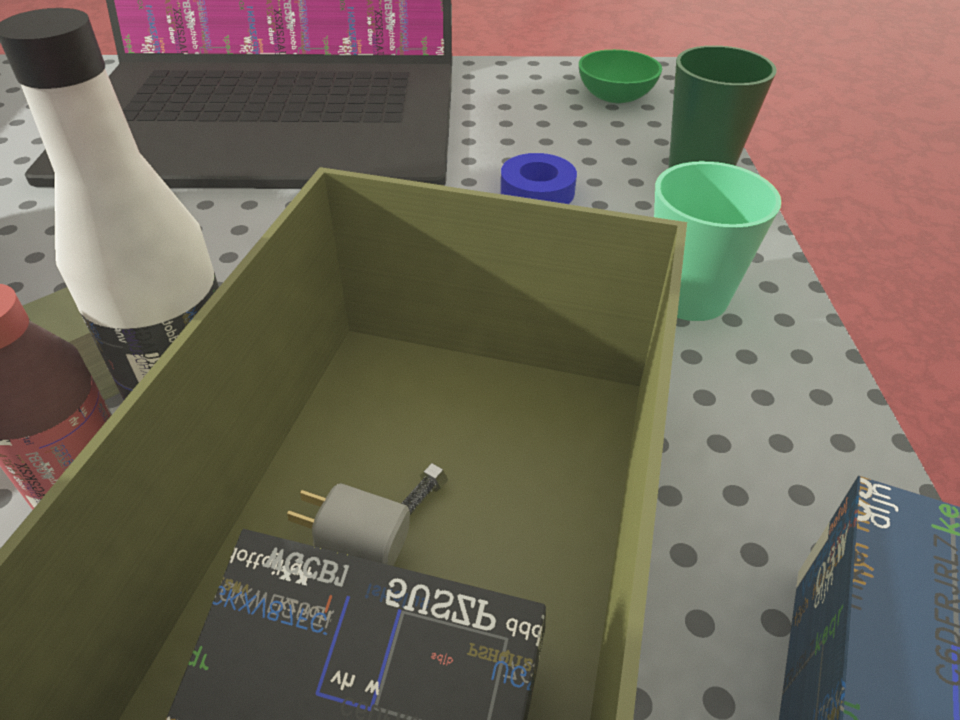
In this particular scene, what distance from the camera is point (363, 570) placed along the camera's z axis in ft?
0.867

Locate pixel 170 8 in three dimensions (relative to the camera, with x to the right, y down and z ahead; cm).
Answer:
(-31.6, -35.9, 74.1)

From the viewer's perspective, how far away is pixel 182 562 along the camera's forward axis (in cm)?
33.0

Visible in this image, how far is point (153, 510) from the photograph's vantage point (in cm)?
30.0

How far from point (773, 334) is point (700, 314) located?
0.163 ft

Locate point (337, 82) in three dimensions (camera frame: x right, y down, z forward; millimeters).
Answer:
(-144, -280, 731)

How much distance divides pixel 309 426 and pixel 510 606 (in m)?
0.204

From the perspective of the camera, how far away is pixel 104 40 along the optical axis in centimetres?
240.3

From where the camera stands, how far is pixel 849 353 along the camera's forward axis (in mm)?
472

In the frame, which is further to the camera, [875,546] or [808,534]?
[808,534]

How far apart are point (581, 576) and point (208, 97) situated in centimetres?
59.2

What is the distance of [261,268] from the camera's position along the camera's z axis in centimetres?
35.0

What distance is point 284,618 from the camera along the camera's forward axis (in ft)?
0.848

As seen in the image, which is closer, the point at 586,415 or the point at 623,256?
the point at 623,256

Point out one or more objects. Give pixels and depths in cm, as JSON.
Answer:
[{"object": "charger", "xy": [356, 523], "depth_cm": 32.9}]

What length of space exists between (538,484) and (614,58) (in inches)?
21.16

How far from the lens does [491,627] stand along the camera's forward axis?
0.252 m
